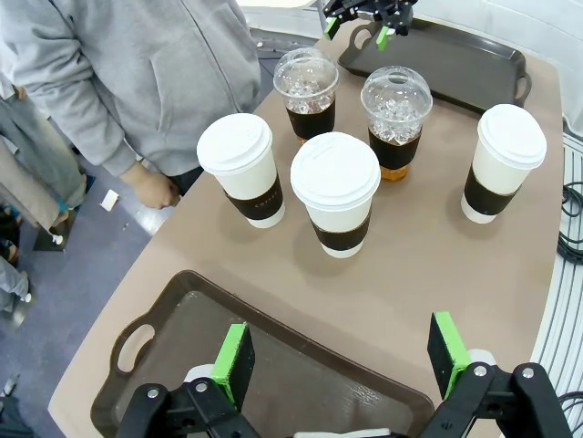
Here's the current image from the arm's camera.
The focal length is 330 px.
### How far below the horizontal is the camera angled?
About 59 deg.

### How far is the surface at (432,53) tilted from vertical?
About 90 deg.

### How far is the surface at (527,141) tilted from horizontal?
About 6 deg.

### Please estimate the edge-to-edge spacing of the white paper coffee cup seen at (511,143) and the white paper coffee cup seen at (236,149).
About 23cm.

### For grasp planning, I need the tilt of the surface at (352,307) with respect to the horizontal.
About 0 deg.

